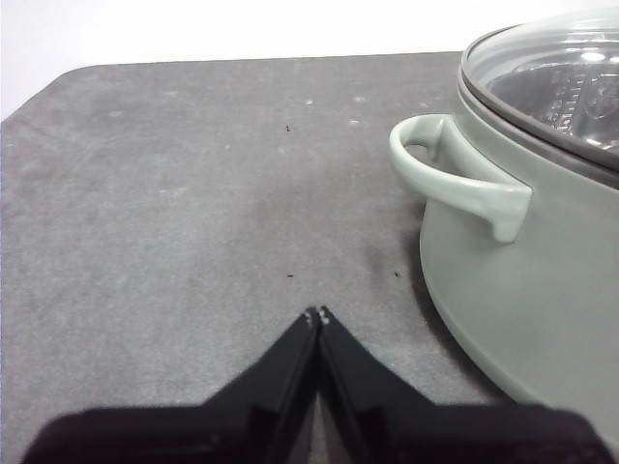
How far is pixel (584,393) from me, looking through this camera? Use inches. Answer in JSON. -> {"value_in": 6.8}
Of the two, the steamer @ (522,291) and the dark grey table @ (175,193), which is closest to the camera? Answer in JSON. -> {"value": "steamer"}
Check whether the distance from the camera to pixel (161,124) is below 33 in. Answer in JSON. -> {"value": true}
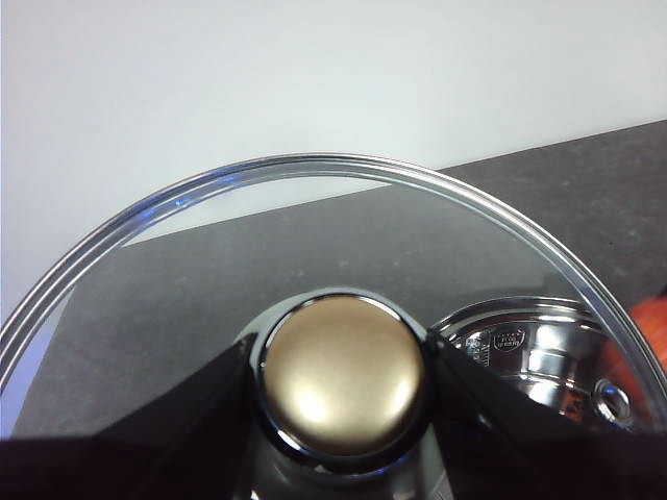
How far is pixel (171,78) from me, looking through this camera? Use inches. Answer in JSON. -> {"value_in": 27.6}
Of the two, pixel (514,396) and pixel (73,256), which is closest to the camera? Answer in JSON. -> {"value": "pixel (514,396)"}
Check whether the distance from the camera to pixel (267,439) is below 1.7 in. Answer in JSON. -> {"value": false}
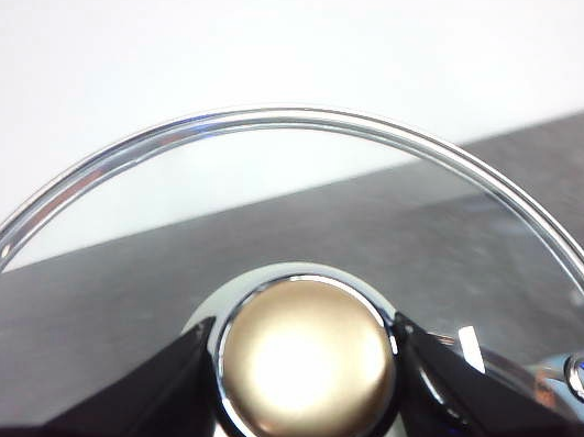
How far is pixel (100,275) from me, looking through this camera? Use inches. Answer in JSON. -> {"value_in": 29.4}
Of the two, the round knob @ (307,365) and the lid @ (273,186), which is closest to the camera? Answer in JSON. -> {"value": "round knob"}
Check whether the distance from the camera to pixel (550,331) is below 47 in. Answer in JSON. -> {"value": true}
